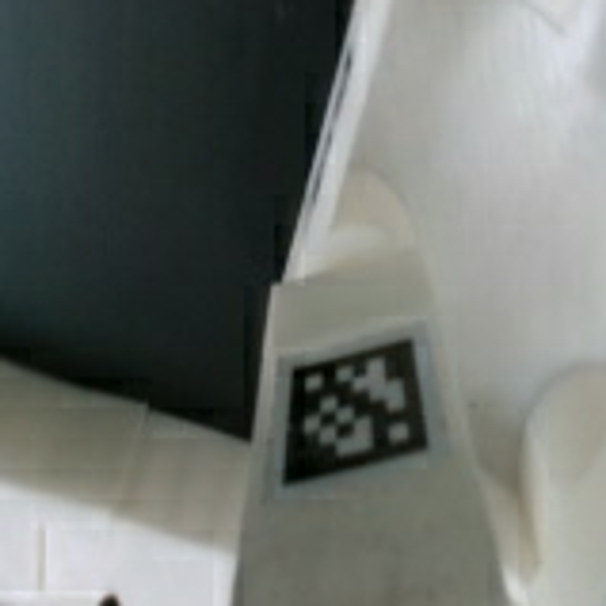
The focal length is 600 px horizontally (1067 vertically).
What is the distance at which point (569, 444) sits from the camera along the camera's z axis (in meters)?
0.142

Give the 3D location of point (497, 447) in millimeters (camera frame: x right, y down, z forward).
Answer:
(52, 22, 158)

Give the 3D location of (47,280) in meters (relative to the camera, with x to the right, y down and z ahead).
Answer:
(-0.065, -0.003, 0.158)

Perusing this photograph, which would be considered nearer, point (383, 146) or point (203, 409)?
point (383, 146)

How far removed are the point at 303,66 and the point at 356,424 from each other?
2.78 inches

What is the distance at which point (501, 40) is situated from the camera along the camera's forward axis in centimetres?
13.5

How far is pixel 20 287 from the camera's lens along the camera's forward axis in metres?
0.159

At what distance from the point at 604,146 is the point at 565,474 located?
44mm

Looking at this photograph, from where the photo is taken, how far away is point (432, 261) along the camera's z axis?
5.83 inches

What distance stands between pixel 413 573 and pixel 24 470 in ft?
0.350

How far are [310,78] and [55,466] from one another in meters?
0.078

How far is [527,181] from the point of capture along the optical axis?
14.2cm

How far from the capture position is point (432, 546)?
68 millimetres

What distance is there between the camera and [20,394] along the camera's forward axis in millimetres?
156

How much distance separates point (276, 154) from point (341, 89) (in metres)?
0.023

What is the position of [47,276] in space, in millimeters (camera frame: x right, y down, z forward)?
(-64, -4, 158)

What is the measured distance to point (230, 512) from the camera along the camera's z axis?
0.486 feet

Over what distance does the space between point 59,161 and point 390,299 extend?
3.52 inches

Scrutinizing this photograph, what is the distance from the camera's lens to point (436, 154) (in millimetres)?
142
